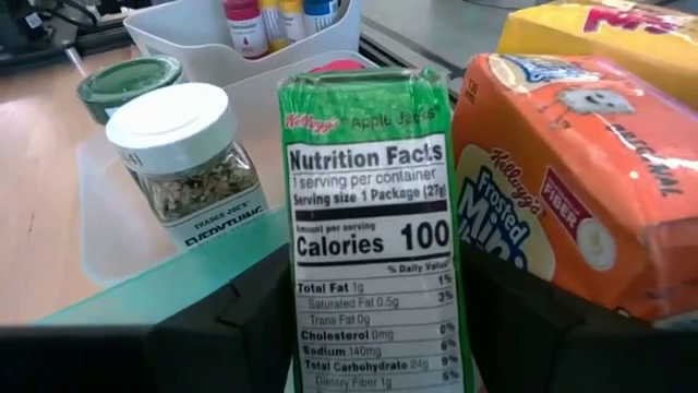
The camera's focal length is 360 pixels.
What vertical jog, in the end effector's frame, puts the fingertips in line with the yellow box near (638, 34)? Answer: 6.3 cm up.
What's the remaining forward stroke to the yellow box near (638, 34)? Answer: Around 1.3 cm.
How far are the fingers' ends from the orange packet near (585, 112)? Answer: Around 6.4 cm.
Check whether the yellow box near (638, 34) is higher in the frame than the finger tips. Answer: Yes.
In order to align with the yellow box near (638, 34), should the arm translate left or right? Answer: Right.
